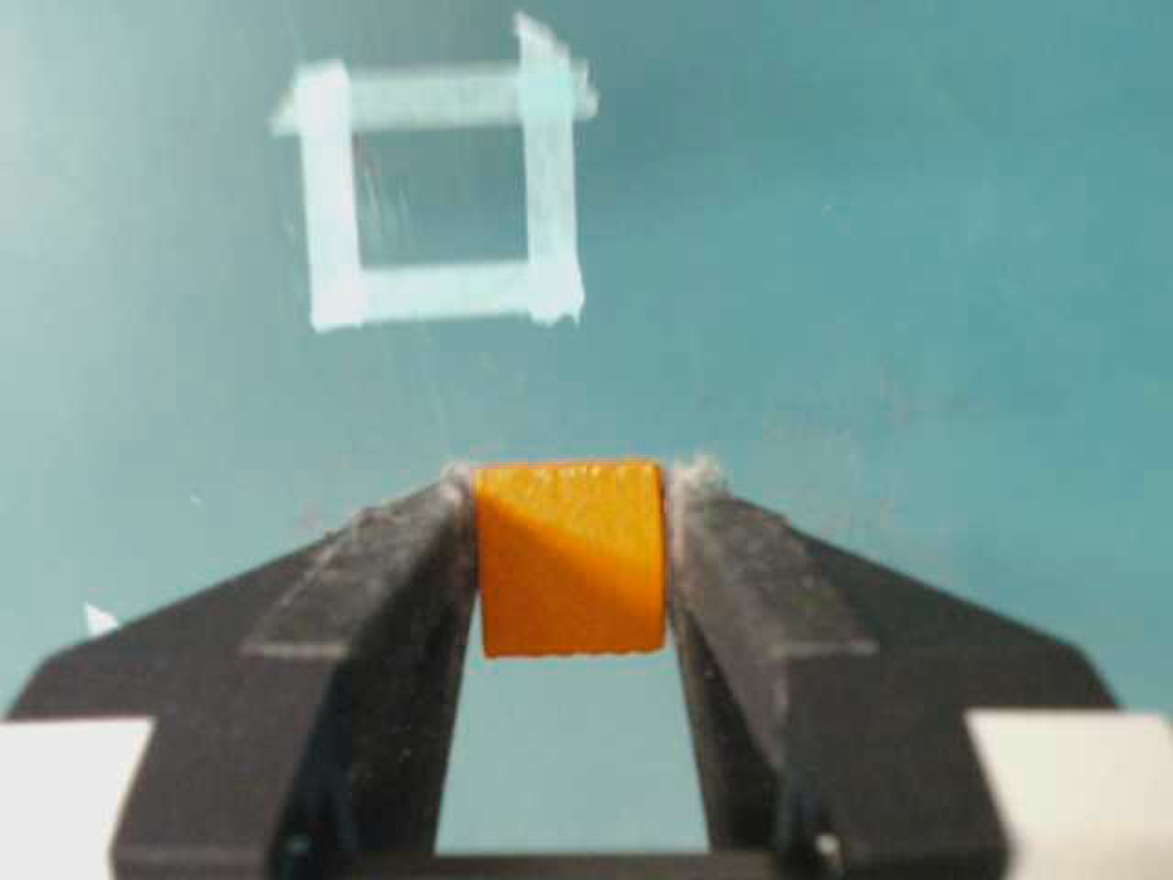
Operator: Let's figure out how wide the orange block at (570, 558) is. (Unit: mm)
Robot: 22
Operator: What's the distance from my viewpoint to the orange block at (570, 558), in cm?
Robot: 14.1
